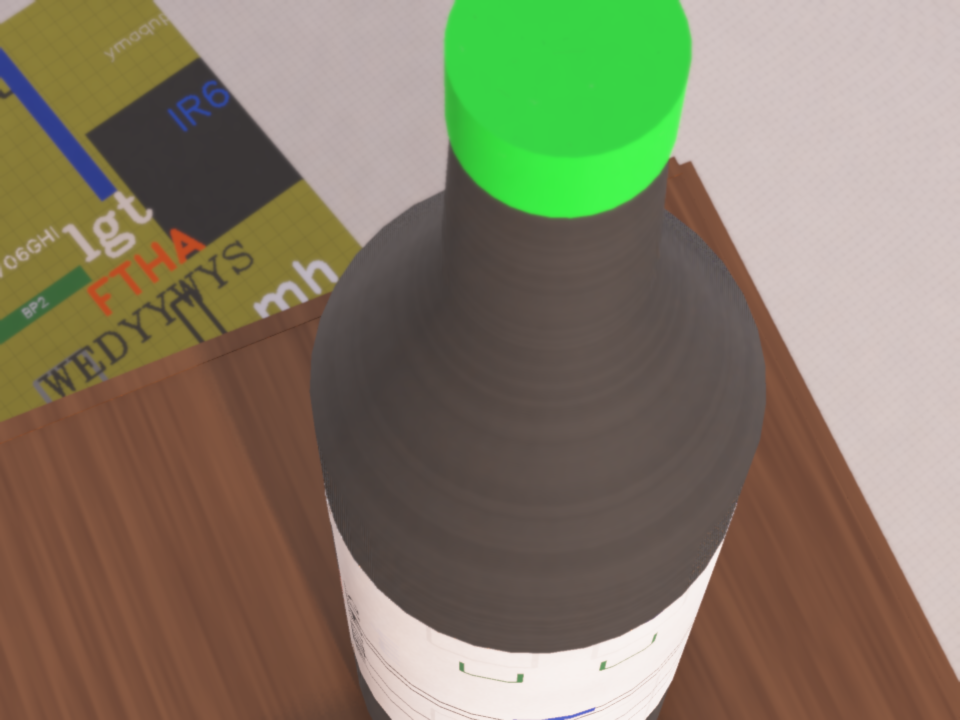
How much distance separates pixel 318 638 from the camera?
1.853ft

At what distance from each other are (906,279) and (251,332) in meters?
1.685

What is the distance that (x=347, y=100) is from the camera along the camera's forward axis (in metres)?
2.275

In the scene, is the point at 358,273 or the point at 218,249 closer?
the point at 358,273

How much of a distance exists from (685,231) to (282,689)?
221 millimetres

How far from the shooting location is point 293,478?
1.900 ft

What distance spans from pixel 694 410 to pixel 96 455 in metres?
0.253

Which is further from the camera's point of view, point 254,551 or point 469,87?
point 254,551

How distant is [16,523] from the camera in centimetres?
57.4

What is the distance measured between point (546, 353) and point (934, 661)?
260 millimetres

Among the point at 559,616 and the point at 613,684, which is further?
the point at 613,684

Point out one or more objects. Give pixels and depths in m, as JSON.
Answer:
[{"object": "bottle", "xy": [537, 385], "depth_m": 0.341}]

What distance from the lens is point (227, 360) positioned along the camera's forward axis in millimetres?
590

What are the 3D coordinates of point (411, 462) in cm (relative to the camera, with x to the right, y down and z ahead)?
(-1.1, 1.6, 36.5)

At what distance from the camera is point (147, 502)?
0.577m

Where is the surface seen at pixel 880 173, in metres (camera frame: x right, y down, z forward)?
(0.384, -0.179, 2.252)

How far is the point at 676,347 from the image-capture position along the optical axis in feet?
1.154

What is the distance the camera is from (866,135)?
2.266 metres
